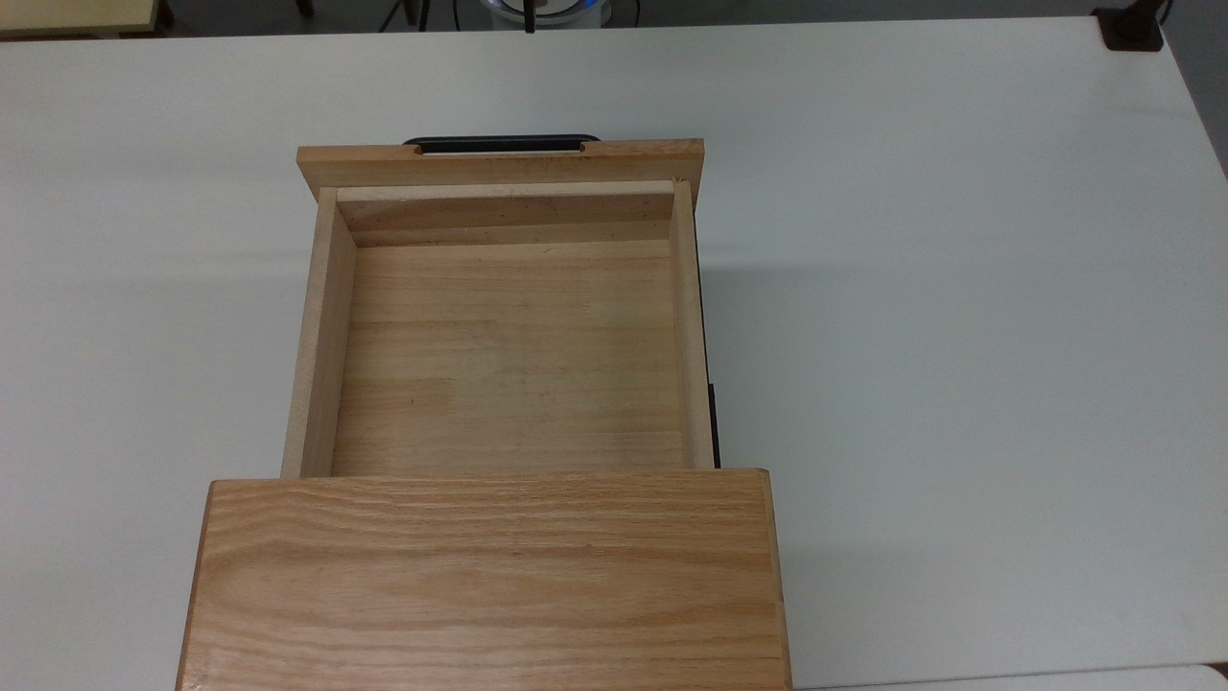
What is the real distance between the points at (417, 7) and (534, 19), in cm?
9.5
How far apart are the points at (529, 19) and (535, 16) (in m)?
0.006
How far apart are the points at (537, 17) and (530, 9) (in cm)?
1.5
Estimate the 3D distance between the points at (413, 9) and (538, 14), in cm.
9.8
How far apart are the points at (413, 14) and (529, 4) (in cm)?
9.5
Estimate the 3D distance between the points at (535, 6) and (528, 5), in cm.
0.9
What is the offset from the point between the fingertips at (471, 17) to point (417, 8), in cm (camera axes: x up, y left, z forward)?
0.7, 4.2, -0.3
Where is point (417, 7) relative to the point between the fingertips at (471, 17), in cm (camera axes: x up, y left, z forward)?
0.7, 4.2, -0.3
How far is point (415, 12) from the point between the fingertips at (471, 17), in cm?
4.4
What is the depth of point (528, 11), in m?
0.659
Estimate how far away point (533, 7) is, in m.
0.662
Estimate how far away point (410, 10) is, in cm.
66.5
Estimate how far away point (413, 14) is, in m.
0.673
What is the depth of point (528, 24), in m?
0.674
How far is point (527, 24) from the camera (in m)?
0.674
